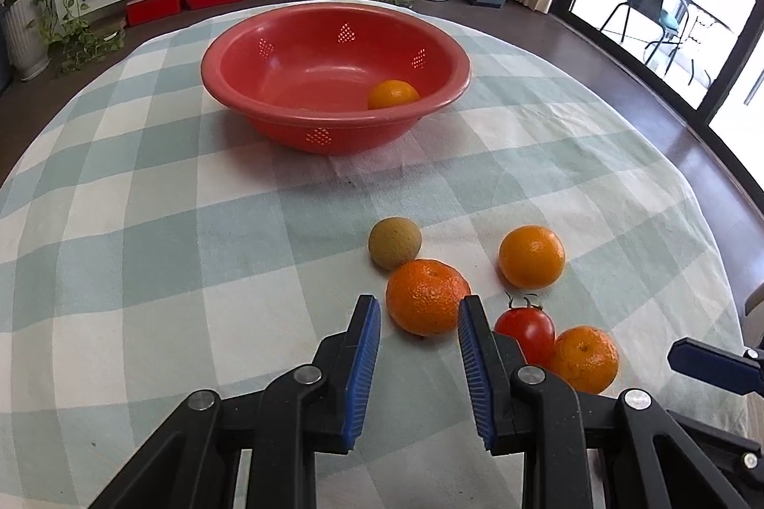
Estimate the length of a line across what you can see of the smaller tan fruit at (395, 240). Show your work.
Real span ≈ 2.9 cm
Endpoints: (370, 254), (419, 228)
Span in the image = √((419 - 370)² + (254 - 228)²) = 55 px
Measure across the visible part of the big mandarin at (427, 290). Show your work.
Real span ≈ 3.5 cm
Endpoints: (409, 331), (440, 262)
Span in the image = √((440 - 409)² + (331 - 262)²) = 76 px
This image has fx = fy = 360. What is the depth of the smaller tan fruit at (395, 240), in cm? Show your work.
Depth = focal length · real span / span in the image = 360 · 2.9 / 55 = 19.0 cm
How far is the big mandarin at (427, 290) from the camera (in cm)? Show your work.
Depth = focal length · real span / span in the image = 360 · 3.5 / 76 = 16.6 cm
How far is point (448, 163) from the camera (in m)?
0.254
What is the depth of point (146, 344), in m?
0.134
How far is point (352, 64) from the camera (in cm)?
31.0
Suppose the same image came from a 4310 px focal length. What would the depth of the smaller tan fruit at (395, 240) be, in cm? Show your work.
Depth = focal length · real span / span in the image = 4310 · 2.9 / 55 = 227.3 cm
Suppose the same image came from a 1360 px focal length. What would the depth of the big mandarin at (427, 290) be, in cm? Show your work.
Depth = focal length · real span / span in the image = 1360 · 3.5 / 76 = 62.6 cm
